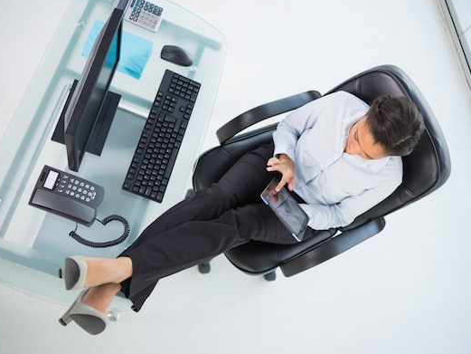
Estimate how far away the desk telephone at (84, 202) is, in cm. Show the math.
Edge pixels: (33, 187), (129, 235)
True size across the view ≈ 35.5 cm
Size in the image = √((129 − 33)² + (235 − 187)²) = 107 px
Focal length ≈ 420 px
Distance from the camera = focal length × true size ÷ size in the image = 420 × 35.5 ÷ 107 = 139.3 cm
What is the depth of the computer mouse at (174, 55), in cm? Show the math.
Edge pixels: (161, 50), (193, 61)
True size across the view ≈ 13.9 cm
Size in the image = √((193 − 161)² + (61 − 50)²) = 34 px
Distance from the camera = focal length × true size ÷ size in the image = 420 × 13.9 ÷ 34 = 171.7 cm
